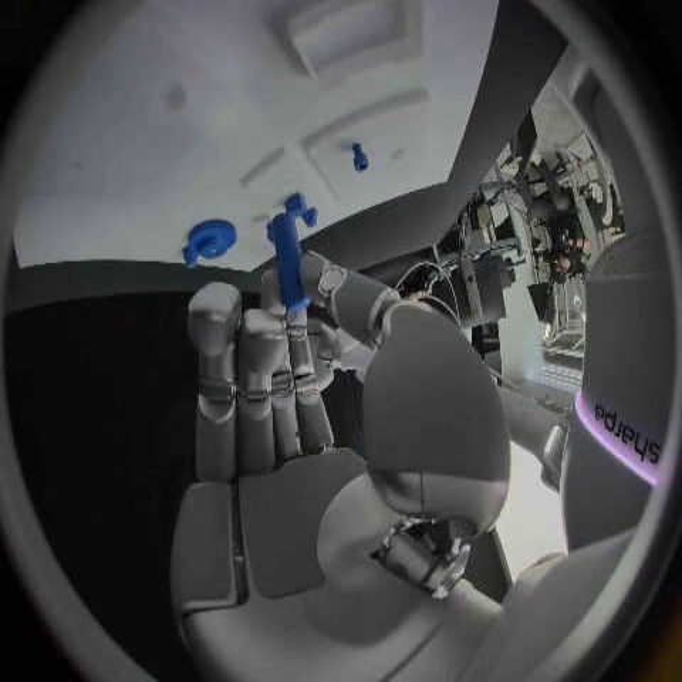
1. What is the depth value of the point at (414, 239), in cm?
48.5 cm
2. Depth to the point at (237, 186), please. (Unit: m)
0.146 m
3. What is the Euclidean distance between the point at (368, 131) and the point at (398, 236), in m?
0.347 m
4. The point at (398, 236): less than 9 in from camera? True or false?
false
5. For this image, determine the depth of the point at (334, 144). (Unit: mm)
131 mm
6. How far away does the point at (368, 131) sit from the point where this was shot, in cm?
12.3 cm
